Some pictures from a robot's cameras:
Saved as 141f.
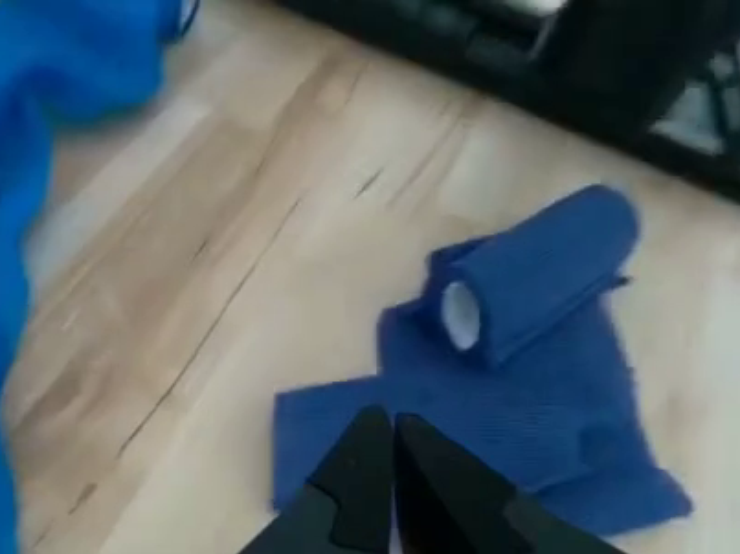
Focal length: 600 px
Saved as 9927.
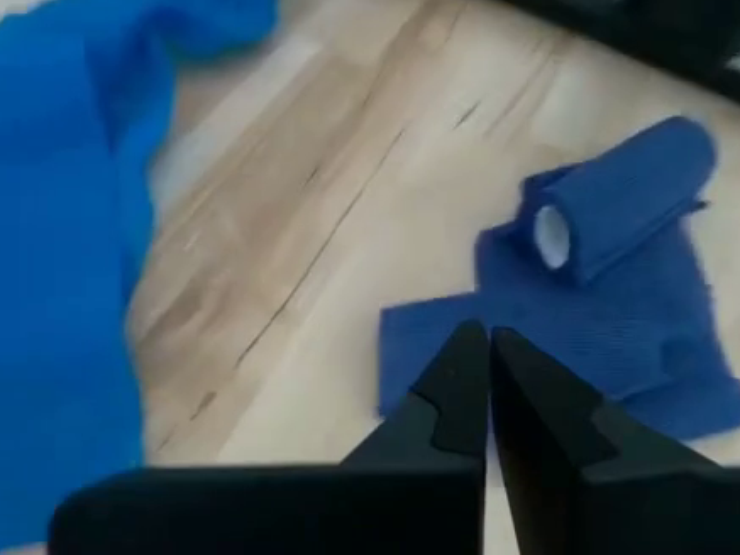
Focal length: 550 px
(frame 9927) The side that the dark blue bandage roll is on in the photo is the right.
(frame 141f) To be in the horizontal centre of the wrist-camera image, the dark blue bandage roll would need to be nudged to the left.
